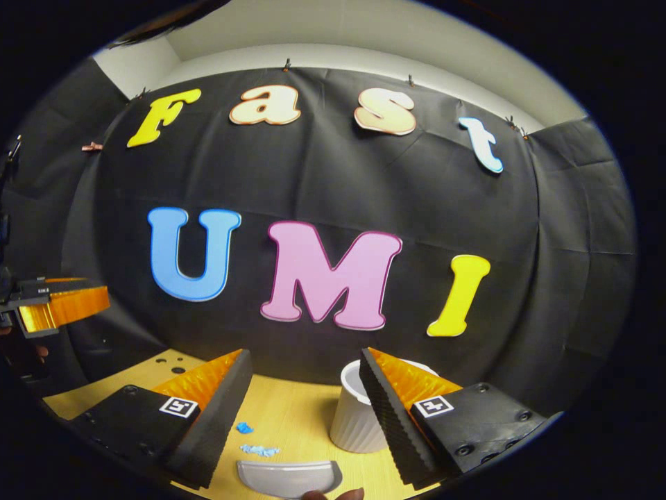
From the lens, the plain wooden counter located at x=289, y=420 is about 43.5 centimetres away.
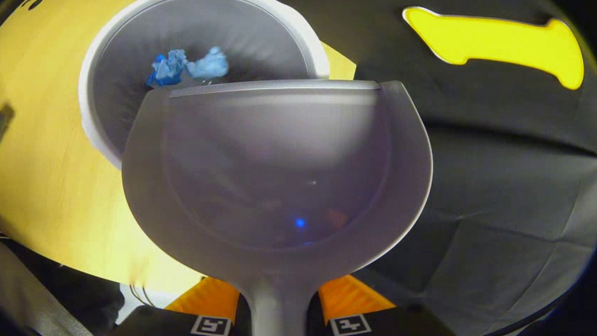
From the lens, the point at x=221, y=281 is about 10.5 centimetres away.
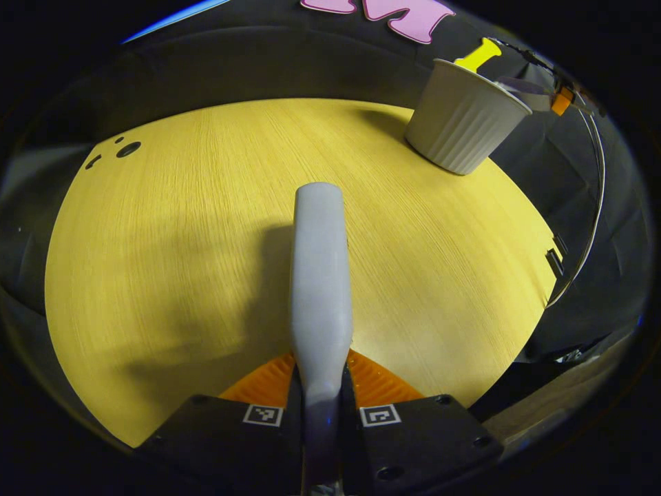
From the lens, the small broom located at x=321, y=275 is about 11.6 centimetres away.
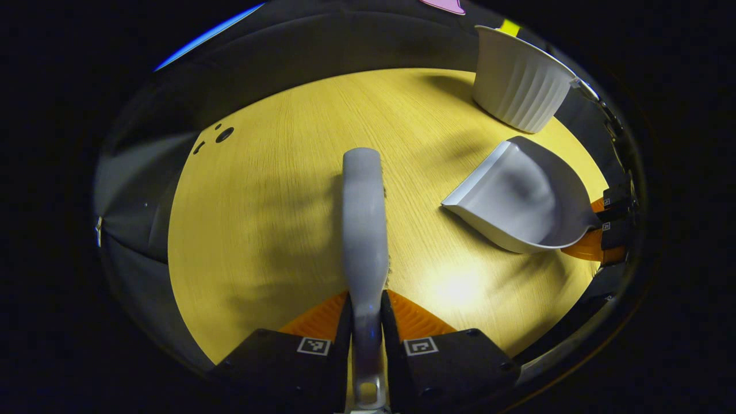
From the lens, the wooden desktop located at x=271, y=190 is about 20.8 centimetres away.
